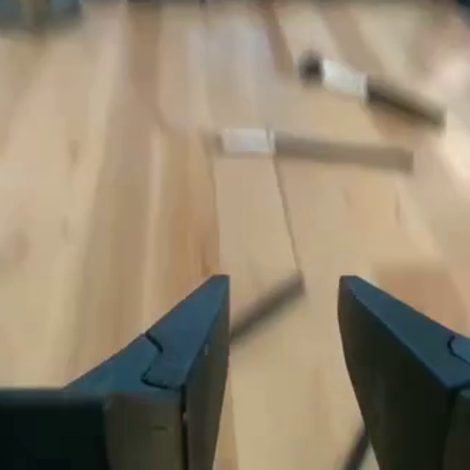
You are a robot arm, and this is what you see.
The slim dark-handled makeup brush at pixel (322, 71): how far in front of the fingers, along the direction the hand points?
360 mm
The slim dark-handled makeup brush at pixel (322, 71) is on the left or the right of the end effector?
Right
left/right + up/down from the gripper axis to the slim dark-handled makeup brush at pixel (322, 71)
Right: 61 mm, then up: 37 mm
